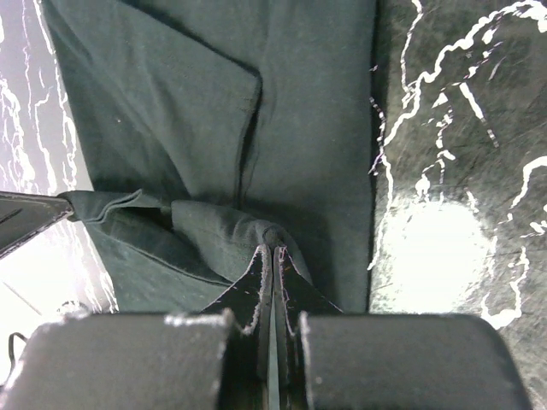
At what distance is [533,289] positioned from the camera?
0.161m

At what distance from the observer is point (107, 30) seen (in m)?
0.242

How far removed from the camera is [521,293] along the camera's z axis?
0.539ft

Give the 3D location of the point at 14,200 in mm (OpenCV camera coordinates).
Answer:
(-209, -7, 263)

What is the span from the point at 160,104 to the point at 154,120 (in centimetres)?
1.5

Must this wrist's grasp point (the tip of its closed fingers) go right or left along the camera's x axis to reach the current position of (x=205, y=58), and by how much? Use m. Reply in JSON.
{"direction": "left", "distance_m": 0.043}

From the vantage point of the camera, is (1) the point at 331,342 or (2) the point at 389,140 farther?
(2) the point at 389,140

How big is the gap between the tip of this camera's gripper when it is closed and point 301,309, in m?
0.070

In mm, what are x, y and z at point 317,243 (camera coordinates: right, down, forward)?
(26, 22, 214)

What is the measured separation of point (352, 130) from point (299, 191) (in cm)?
5.0

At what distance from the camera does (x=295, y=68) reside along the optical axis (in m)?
0.182

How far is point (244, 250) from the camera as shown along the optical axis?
197mm

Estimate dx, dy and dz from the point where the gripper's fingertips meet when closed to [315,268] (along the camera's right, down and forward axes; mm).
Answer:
(27, 20, 71)

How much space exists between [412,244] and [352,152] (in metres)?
0.061

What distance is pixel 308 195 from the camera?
205 millimetres

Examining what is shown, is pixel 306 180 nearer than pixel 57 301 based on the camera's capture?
Yes

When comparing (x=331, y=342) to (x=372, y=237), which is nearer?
(x=331, y=342)

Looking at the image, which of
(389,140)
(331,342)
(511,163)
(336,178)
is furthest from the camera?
(336,178)

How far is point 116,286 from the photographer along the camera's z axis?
0.348m

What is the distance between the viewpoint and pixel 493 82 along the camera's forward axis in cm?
14.1

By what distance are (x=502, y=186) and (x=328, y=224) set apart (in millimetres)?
92

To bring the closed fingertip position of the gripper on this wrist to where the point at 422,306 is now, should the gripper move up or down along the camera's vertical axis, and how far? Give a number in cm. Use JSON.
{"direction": "down", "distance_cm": 3.8}

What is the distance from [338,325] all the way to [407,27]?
0.519 ft

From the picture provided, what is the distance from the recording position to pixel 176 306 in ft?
0.963

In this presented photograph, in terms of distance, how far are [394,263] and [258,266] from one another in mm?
110

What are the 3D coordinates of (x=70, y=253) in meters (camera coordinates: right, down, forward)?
(-0.262, 0.057, 0.421)

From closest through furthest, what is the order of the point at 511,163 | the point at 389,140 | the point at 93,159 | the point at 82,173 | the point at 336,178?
the point at 511,163 < the point at 389,140 < the point at 336,178 < the point at 93,159 < the point at 82,173
